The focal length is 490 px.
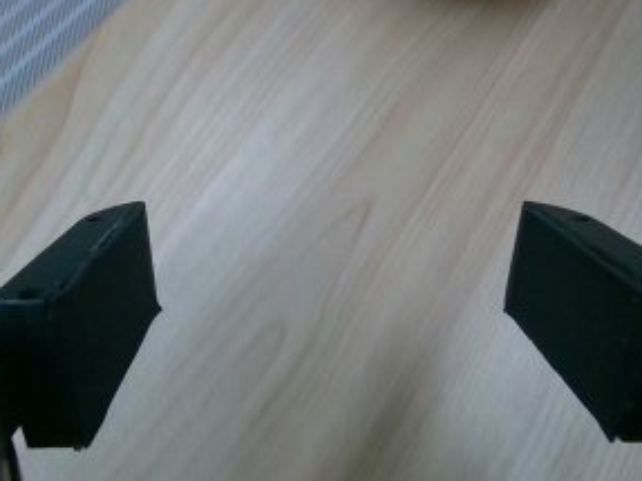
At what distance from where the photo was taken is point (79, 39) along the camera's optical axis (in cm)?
19.6

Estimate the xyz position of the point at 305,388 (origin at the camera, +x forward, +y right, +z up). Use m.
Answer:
(0.139, -0.005, -0.043)

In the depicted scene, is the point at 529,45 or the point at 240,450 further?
the point at 529,45

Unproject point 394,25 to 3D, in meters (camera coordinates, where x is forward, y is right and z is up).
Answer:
(0.197, 0.030, 0.086)

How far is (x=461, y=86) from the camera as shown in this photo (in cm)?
18.3

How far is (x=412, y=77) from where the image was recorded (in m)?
0.185

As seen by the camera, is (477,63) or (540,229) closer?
(540,229)

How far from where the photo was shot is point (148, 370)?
141mm

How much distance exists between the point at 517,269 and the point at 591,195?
8.3 cm

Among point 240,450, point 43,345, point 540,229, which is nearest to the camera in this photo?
point 43,345

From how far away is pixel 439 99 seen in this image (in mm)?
181

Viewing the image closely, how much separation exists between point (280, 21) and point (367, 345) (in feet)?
0.447

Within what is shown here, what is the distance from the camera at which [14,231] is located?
0.160 meters

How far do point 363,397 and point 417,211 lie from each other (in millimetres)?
63

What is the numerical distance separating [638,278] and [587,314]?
1.2 cm

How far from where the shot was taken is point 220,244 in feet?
0.516

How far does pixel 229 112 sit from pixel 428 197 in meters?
0.079

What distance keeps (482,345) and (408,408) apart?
0.029m

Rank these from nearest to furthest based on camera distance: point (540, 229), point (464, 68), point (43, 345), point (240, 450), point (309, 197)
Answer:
point (43, 345)
point (540, 229)
point (240, 450)
point (309, 197)
point (464, 68)

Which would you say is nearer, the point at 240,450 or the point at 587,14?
the point at 240,450

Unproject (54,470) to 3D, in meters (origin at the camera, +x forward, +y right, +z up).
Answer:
(0.130, -0.074, -0.064)

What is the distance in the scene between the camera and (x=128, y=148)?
17.3 cm

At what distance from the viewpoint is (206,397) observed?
0.138 metres
